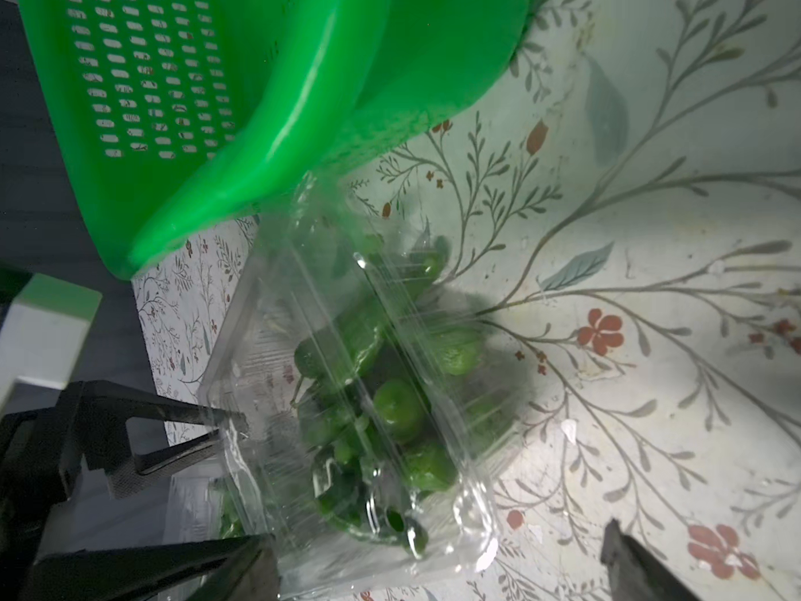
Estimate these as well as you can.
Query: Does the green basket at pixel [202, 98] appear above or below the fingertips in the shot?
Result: above
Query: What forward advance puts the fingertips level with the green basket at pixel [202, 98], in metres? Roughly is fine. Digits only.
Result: 0.21
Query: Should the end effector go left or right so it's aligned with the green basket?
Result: left
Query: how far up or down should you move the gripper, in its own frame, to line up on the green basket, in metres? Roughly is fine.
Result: up by 0.10
